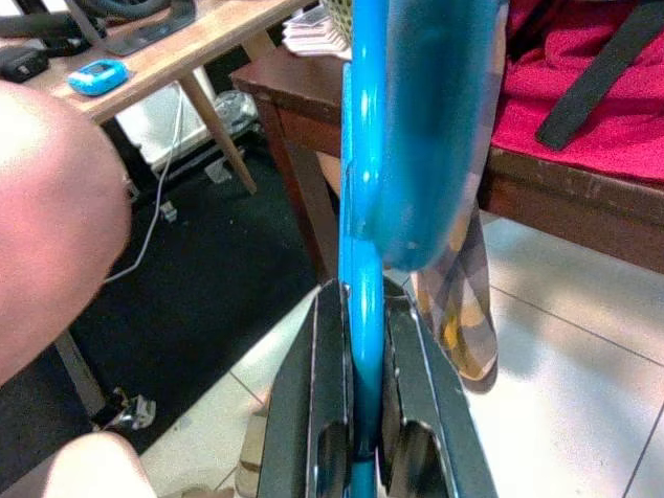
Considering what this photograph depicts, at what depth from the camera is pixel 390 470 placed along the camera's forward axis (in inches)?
2.80

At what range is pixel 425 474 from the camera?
65 mm

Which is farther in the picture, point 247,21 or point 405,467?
point 247,21

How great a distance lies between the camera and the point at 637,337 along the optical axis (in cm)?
90.2

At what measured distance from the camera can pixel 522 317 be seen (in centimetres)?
100.2

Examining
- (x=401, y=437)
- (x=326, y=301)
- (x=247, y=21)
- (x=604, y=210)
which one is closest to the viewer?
(x=401, y=437)

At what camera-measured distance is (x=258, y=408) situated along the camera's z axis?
1.000 m

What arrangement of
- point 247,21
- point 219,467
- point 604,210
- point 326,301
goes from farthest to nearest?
point 219,467
point 247,21
point 604,210
point 326,301

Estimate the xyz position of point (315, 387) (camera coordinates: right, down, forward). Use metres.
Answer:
(-0.003, 0.023, 0.070)

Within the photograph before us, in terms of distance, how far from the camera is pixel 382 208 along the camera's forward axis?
69 mm

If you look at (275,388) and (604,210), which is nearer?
(275,388)

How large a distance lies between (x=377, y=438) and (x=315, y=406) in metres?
0.018

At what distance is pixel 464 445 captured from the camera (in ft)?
0.208

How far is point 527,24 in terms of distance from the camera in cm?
29.6

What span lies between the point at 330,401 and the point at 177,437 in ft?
3.577

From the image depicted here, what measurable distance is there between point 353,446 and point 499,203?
0.318 metres

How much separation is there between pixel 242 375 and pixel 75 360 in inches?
16.69

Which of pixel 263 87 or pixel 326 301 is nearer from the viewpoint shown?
pixel 326 301

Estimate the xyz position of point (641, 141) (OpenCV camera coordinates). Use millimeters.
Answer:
(193, -67, 265)

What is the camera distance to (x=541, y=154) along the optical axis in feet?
0.953

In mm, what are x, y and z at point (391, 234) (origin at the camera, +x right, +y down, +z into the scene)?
(10, -2, 72)

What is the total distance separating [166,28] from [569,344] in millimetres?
979

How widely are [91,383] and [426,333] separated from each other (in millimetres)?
1155
